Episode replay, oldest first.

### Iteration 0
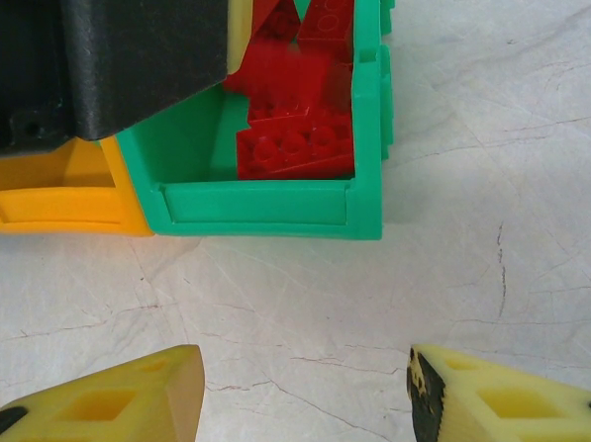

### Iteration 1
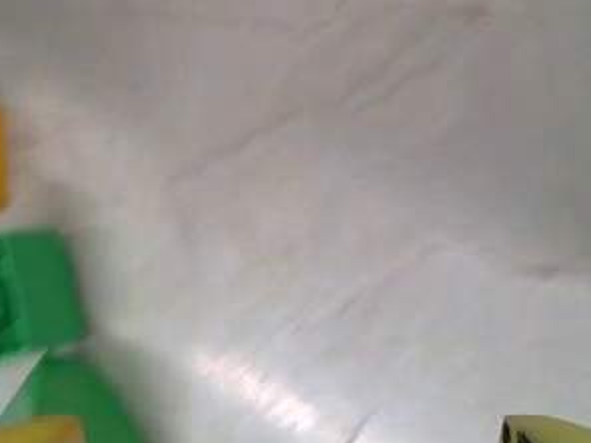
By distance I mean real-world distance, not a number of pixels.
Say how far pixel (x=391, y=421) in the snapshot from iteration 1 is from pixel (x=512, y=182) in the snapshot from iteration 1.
about 0.058 m
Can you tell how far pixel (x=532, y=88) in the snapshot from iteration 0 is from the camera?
about 0.205 m
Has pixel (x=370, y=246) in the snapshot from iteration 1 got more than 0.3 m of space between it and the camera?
no
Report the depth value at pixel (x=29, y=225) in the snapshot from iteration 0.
about 0.232 m
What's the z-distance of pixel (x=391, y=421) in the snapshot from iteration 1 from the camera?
about 0.174 m
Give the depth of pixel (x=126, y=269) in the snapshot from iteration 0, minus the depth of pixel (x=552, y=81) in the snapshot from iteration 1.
0.089 m
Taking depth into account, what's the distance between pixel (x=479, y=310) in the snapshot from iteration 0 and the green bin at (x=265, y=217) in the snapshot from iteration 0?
about 0.108 m
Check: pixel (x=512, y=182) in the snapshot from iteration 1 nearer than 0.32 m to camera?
yes
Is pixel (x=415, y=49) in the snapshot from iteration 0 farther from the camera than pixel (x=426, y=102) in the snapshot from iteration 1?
yes
